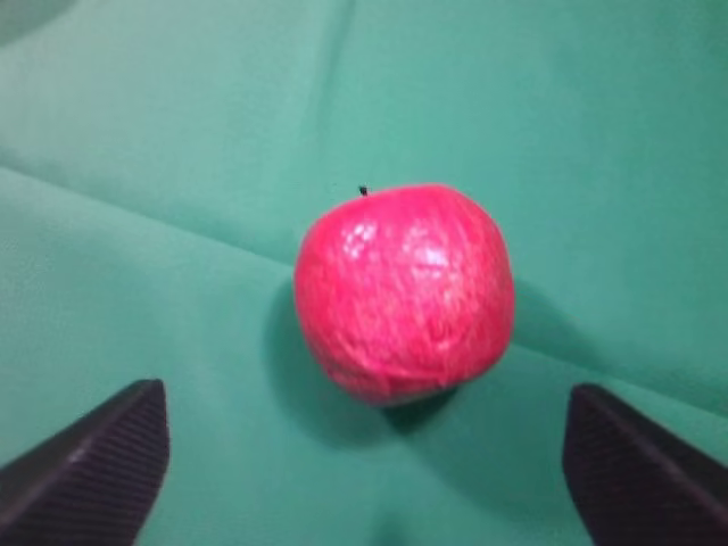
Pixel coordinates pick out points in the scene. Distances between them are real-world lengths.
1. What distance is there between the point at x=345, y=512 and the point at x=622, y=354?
roughly 135 mm
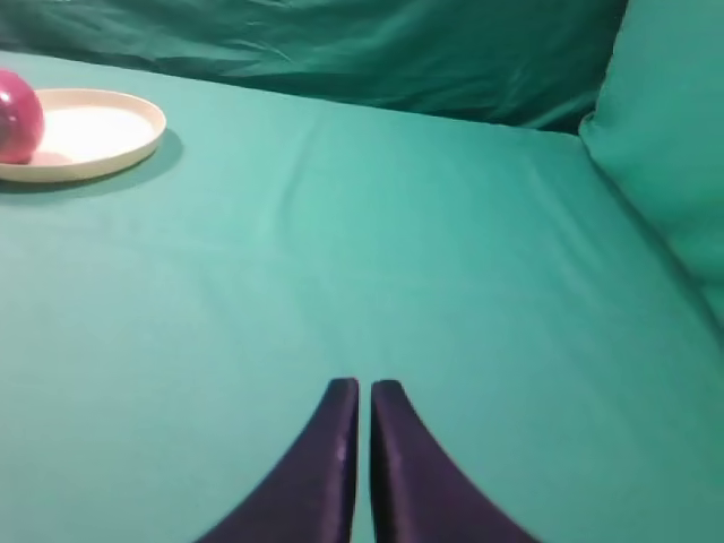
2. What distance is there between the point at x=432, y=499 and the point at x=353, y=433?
roughly 25 mm
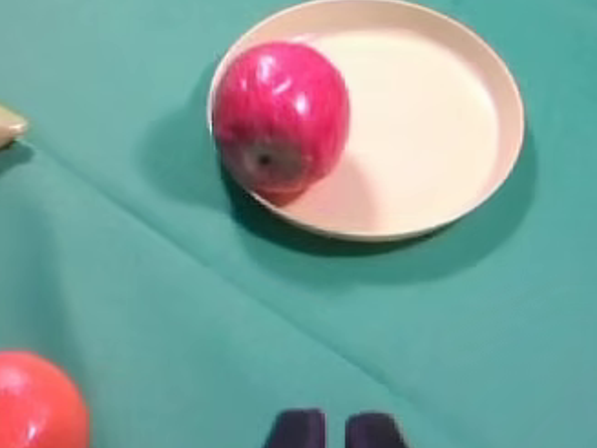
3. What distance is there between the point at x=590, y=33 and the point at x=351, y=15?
roughly 155 mm
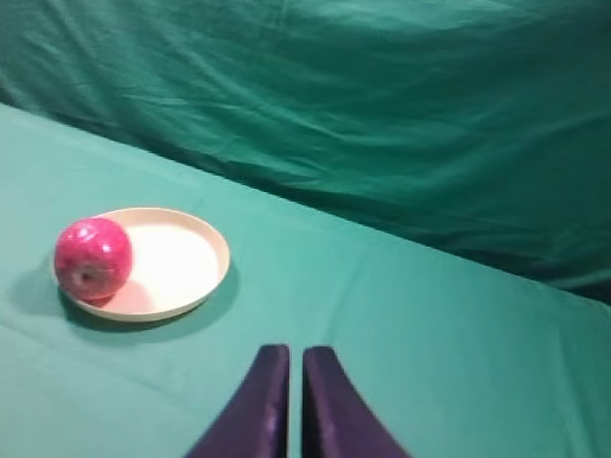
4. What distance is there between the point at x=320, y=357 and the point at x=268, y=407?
roughly 23 mm
